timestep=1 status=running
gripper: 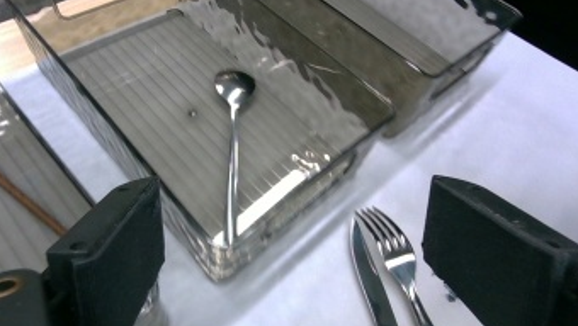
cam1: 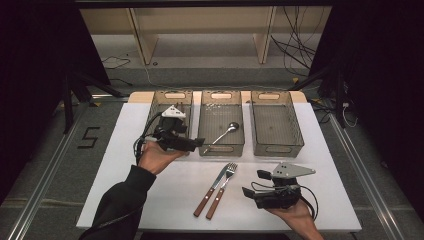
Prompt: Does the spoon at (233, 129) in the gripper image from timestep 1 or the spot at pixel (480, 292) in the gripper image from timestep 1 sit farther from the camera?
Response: The spoon at (233, 129) in the gripper image from timestep 1.

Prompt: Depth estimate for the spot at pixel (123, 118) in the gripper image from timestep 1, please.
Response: 11.7 in.

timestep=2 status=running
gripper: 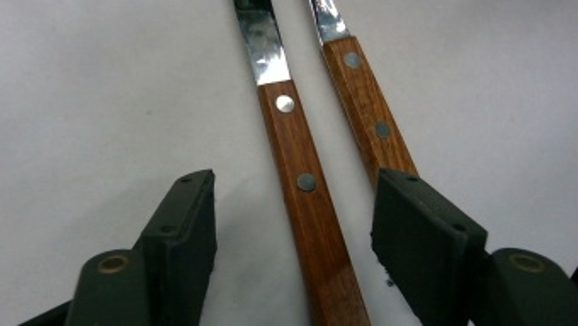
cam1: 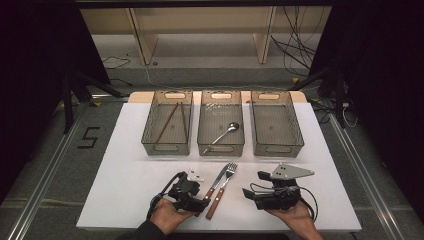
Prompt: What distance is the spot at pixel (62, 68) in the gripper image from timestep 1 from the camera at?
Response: 8.9 in.

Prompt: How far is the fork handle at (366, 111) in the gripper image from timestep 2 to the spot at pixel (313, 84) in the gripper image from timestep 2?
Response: 0.9 in.

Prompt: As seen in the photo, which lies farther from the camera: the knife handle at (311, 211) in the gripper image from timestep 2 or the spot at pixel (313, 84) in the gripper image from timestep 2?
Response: The spot at pixel (313, 84) in the gripper image from timestep 2.

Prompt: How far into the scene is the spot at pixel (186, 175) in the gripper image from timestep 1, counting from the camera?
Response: 11.0 in.

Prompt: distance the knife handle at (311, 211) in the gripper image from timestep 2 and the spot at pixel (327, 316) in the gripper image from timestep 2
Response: 1.2 in.

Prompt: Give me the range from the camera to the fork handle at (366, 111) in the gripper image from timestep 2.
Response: 5.1 in.

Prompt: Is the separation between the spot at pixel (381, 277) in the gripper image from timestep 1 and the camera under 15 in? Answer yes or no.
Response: Yes.

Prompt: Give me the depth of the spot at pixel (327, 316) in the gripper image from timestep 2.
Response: 4.3 in.

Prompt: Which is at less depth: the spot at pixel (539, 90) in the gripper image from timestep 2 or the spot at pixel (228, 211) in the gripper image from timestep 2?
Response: The spot at pixel (228, 211) in the gripper image from timestep 2.

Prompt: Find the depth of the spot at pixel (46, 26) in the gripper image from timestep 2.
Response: 5.0 in.

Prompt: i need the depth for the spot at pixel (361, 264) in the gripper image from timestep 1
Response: 10.3 in.

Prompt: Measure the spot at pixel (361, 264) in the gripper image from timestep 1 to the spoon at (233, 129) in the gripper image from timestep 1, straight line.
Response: 5.8 in.

